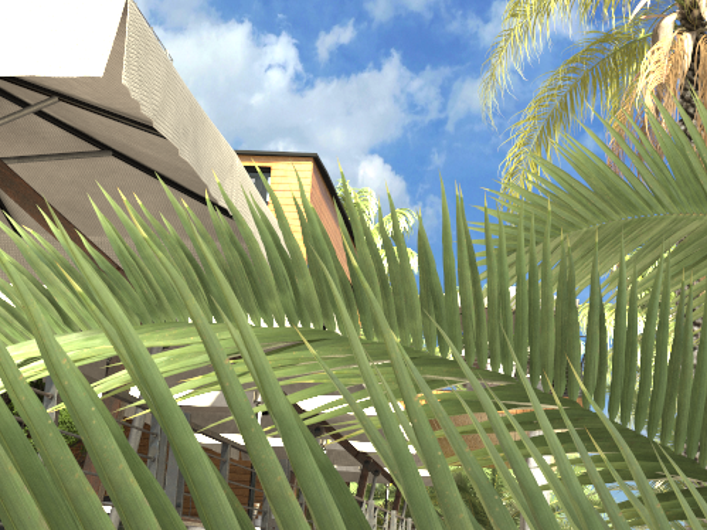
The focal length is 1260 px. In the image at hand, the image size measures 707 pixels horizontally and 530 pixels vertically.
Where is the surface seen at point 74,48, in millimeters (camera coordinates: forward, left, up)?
(2997, 650, 502)

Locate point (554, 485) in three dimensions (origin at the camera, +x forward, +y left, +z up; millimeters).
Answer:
(805, -131, -143)

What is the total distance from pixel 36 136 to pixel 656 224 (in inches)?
114

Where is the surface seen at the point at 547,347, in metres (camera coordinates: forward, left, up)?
(1.58, -0.25, -0.11)

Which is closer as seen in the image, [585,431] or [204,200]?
[585,431]

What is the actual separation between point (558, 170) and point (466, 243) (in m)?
1.16

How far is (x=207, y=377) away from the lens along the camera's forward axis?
1.52 m

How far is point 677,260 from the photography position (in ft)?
8.10

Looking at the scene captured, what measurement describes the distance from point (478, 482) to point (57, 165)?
14.5 ft

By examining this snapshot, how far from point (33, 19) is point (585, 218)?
4.51 ft

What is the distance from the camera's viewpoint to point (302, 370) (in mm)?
1487

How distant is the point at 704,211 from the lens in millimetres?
2533

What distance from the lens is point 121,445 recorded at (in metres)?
0.66

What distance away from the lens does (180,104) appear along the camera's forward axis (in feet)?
11.4

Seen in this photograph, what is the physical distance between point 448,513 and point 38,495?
0.71 ft

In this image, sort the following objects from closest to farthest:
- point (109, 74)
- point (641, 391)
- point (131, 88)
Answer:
point (641, 391)
point (131, 88)
point (109, 74)

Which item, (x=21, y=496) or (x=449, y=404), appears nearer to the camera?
(x=21, y=496)

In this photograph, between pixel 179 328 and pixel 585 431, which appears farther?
pixel 179 328

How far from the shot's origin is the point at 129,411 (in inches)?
432

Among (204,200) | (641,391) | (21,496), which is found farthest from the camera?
(204,200)

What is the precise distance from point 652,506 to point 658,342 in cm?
83

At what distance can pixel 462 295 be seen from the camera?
165cm

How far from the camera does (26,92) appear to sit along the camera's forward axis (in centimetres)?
448
